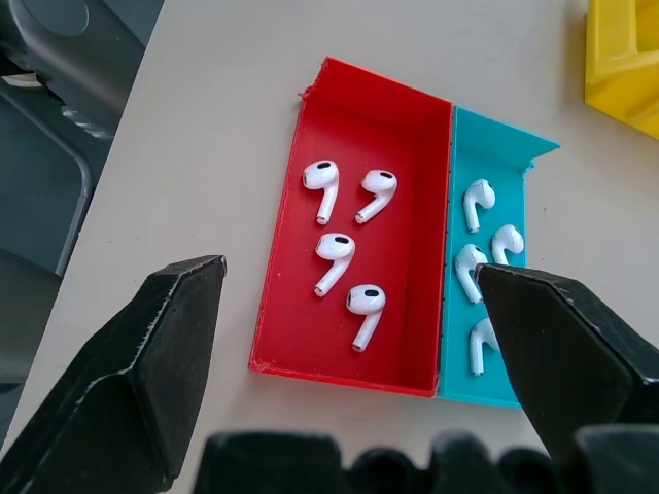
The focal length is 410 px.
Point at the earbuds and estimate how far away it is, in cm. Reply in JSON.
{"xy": [345, 256], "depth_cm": 19.6}
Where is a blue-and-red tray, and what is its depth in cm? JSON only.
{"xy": [412, 154], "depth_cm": 23.5}
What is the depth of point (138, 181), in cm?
18.6
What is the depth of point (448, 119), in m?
0.215
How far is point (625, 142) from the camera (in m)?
0.299
